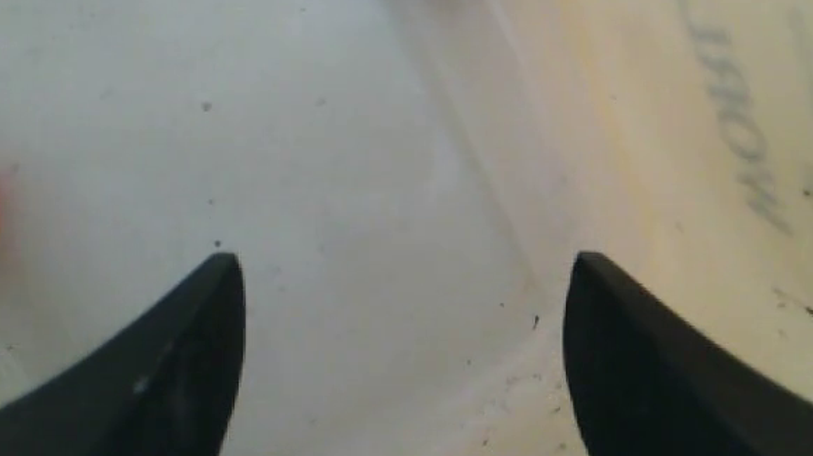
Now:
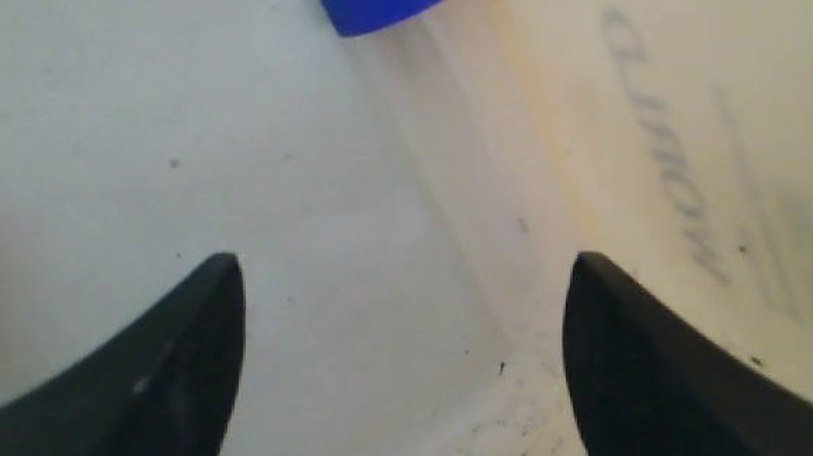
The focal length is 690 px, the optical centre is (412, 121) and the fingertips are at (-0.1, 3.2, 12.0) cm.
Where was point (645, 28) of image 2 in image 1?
out of view
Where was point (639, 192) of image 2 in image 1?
[692, 139]
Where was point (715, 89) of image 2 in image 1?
[793, 14]
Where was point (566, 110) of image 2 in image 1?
[614, 51]
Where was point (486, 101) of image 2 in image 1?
[528, 43]
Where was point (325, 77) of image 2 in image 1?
[359, 19]
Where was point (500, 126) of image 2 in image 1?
[542, 71]
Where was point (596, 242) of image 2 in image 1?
[636, 196]
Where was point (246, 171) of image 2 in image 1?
[276, 120]
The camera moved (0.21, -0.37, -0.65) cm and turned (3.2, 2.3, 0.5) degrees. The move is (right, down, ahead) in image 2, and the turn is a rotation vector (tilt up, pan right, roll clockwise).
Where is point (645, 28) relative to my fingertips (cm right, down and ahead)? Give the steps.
Match in image 1: out of view, so can't triangulate
Depth ≈ 12.0 cm
Right of the camera = (x − centre x) × depth / focal length = (645 − 412) × 12.0 / 690 = 4.1 cm
Down from the camera = (y − centre y) × depth / focal length = (28 − 121) × 12.0 / 690 = -1.6 cm
From the fingertips = (right, down, depth) − fingertips = (4.1, -1.6, 12.0) − (-0.1, 3.2, 12.0) = (4.2, -4.8, 0.0) cm
Is that point where the fingertips would close? no
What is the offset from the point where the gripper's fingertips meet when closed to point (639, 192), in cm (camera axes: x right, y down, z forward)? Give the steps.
Match in image 1: (692, 139)
Lens distortion: small
With the camera's turn undone = (692, 139) rotated by (-3.2, -2.3, -0.5) degrees = (661, 175)
Shift in x = 661 − 639 = 22 px
Pixels from centre = 661 − 412 = 249 px
Depth = (focal length × move right − pixels from centre × move ahead) / shift = (690 × 0.21 − 249 × (-0.65)) / 22 = (144.9 − (-161.85)) / 22 = 306.75 / 22 = 13.9 cm
Right of the camera = (x − centre x) × depth / focal length = (639 − 412) × 13.9 / 690 = 4.6 cm
Down from the camera = (y − centre y) × depth / focal length = (192 − 121) × 13.9 / 690 = 1.4 cm
From the fingertips = (right, down, depth) − fingertips = (4.6, 1.4, 13.9) − (-0.1, 3.2, 12.0) = (4.7, -1.8, 1.9) cm
Is that point where the fingertips would close? no
